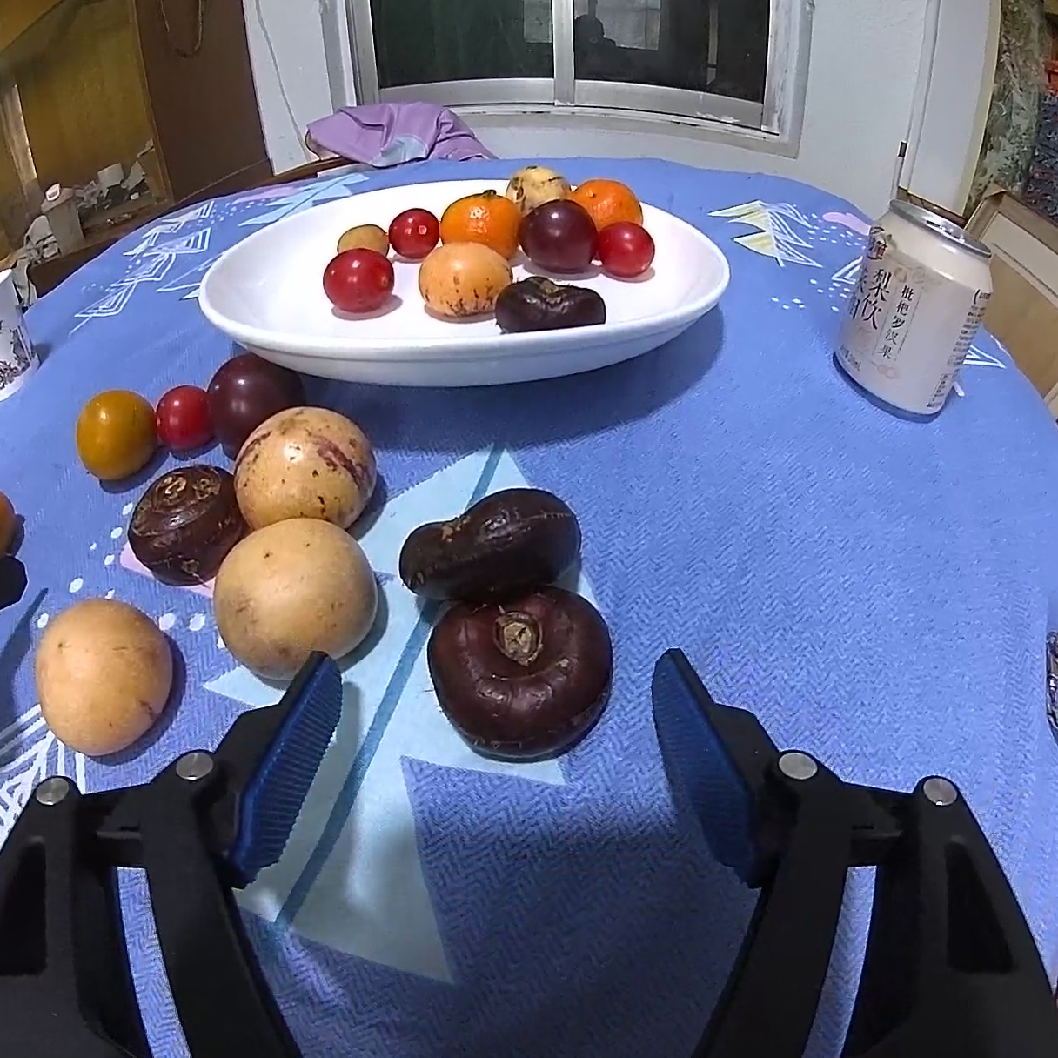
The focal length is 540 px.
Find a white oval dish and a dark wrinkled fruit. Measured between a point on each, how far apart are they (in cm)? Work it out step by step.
White oval dish: at (261, 294), depth: about 24.2 cm
Dark wrinkled fruit: at (518, 537), depth: about 11.7 cm
Gap in the image plane: about 17.6 cm
Depth gap = 24.2 - 11.7 = 12.5 cm
Total distance = sqrt(gap in the image plane^2 + depth gap^2) = sqrt(17.6^2 + 12.5^2) = 21.6 cm
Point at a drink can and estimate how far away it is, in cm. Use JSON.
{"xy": [923, 290], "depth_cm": 15.2}
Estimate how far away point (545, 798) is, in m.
0.110
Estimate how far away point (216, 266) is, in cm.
22.1
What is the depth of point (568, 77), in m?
0.994
